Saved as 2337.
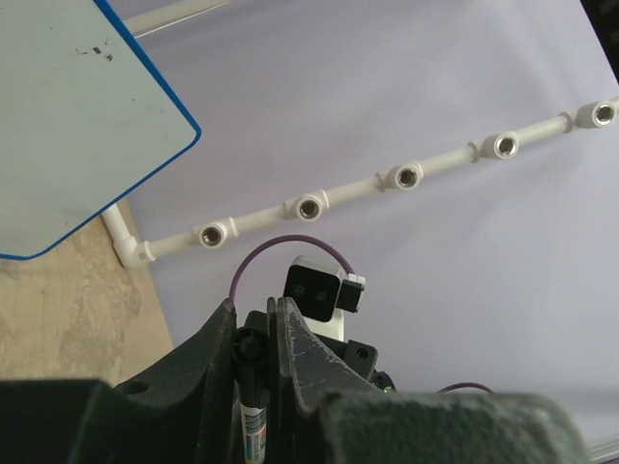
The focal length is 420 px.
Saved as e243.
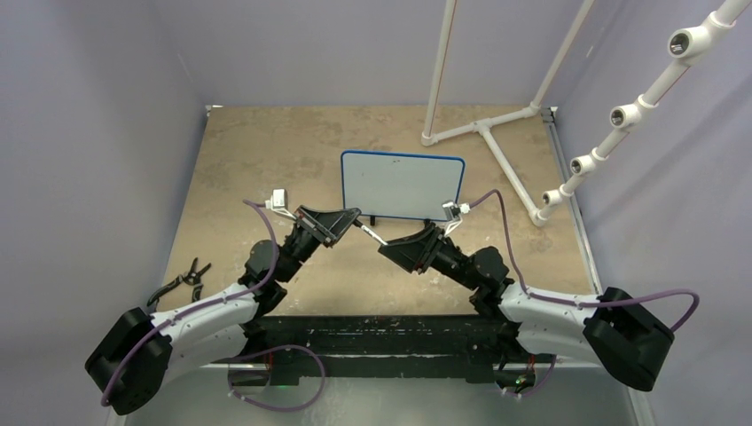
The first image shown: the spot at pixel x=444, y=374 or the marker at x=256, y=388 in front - the marker at x=256, y=388
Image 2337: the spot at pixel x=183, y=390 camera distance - 2.6 in
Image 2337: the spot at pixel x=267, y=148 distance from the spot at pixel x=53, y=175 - 20.4 in
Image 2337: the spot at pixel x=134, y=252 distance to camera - 24.2 in
